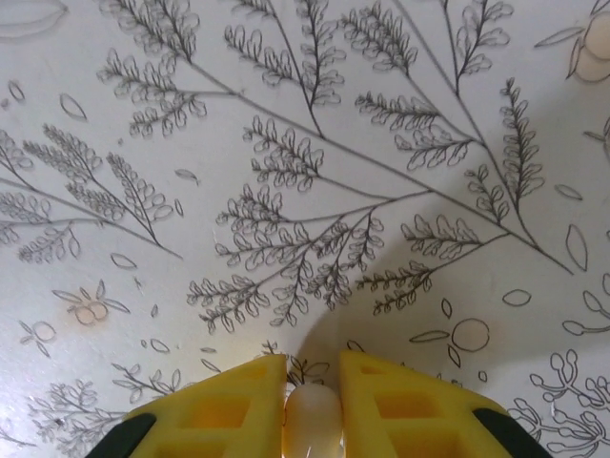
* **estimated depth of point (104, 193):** 8.7 cm
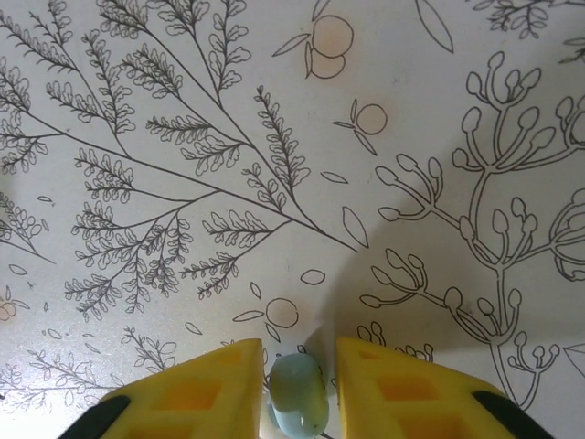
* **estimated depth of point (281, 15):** 8.1 cm
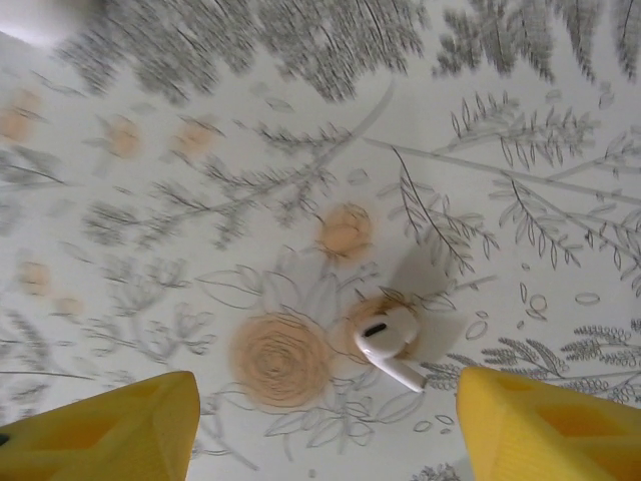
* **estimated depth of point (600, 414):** 6.8 cm
